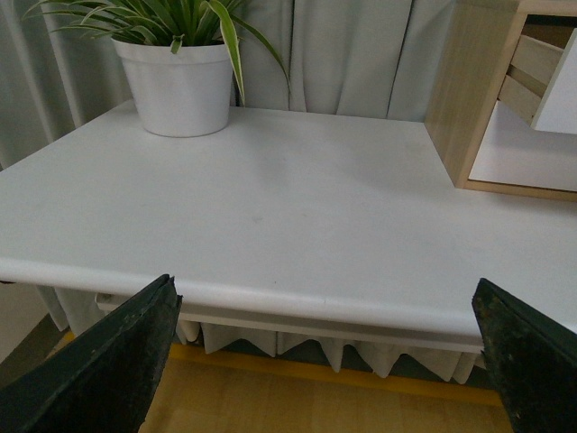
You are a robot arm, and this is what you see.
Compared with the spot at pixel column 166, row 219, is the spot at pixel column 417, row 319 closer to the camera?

yes

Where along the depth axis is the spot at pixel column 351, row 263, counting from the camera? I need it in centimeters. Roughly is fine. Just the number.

33

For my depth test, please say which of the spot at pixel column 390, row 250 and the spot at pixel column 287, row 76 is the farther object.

spot at pixel column 287, row 76

